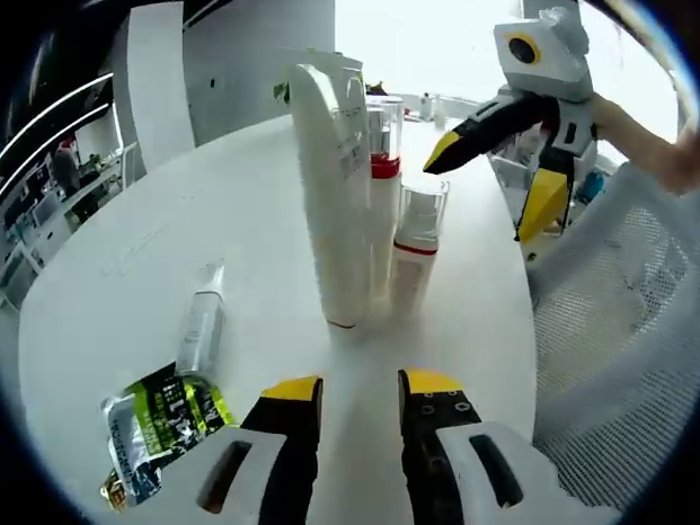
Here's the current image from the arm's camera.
In this image, which is closer: pixel 322,91 or pixel 368,149? Answer in a sentence.
I'd say pixel 322,91.
Is pixel 247,98 more remote from the camera than pixel 327,174? Yes or no?
yes
Can you tell how far pixel 241,190 is from the camera? Answer in mm. Answer in a sentence.
That's 409 millimetres.
Find the depth of pixel 195,430. Answer in mm. Tell me briefly.
Maybe 118 millimetres.
